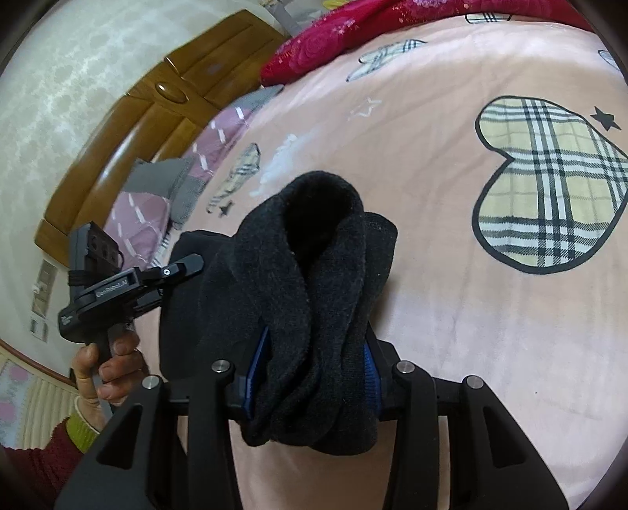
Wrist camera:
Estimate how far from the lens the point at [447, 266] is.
About 144 millimetres.

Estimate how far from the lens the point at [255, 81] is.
About 1036 millimetres.

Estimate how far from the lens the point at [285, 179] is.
About 348 millimetres.

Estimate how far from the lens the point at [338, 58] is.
About 543 millimetres.

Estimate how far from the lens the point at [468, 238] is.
About 142 millimetres.

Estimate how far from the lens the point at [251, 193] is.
About 402 millimetres.

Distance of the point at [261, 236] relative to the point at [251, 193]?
About 335 millimetres.

